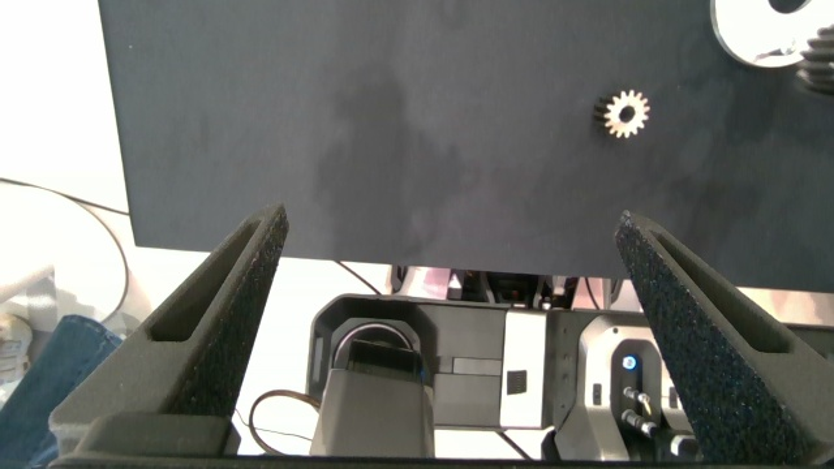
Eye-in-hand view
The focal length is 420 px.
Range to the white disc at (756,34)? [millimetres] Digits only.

378

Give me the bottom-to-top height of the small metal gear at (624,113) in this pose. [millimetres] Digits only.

24

